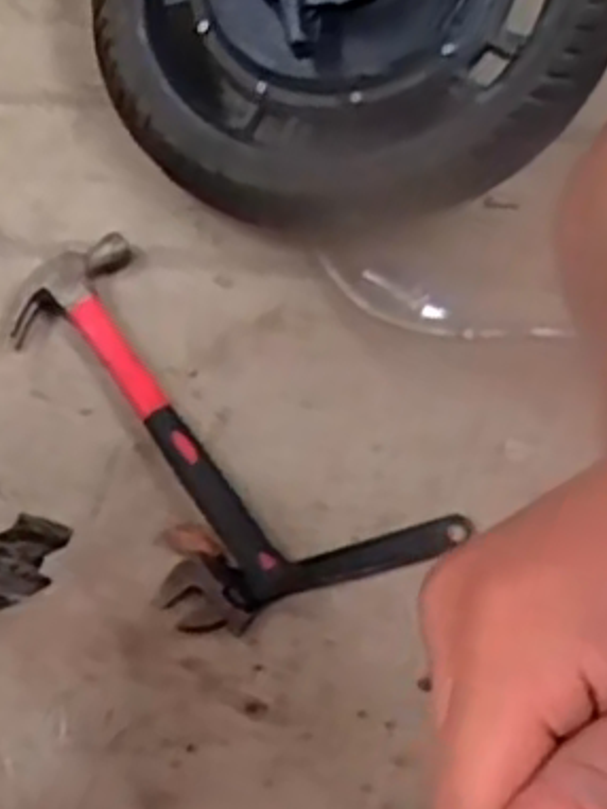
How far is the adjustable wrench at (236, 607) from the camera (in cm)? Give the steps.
Edges: (164, 541), (473, 533)
Physical size across the view ≈ 19.6 cm
Apparent size = √((473 − 164)² + (541 − 533)²) = 309 px
Focal length ≈ 1210 px
Depth = focal length × physical size / apparent size = 1210 × 19.6 / 309 = 76.8 cm
